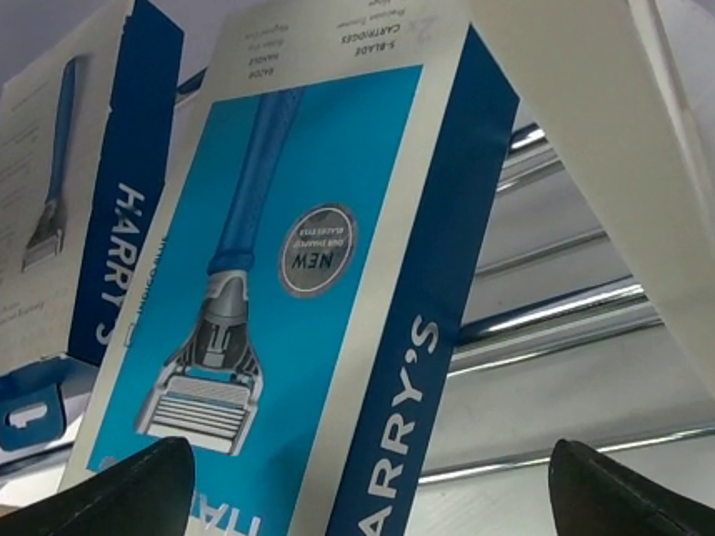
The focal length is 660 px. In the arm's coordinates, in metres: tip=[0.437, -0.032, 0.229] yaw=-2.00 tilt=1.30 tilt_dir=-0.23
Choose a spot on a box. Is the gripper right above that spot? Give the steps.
Box: at (287, 338)
Going straight down, the gripper lands at: (368, 446)
Gap right in the picture ~ -0.027 m
Gap up in the picture ~ 0.033 m
Picture right, in the arm's axes = (cos(yaw), sin(yaw)) = (cos(-2.00), sin(-2.00)) = (-0.416, -0.909)
Picture up, in the arm's axes = (-sin(yaw), cos(yaw)) = (0.909, -0.416)
Move = gap right * picture right + gap up * picture up = -0.027 * (-0.416, -0.909) + 0.033 * (0.909, -0.416) = (0.041, 0.011) m
New position = tip + move = (0.437, -0.032) + (0.041, 0.011) = (0.478, -0.021) m
Distance to move = sqrt(0.041**2 + 0.011**2) = 0.042 m
Lined up (within 0.02 m)? 0.042 >= 0.02, so no
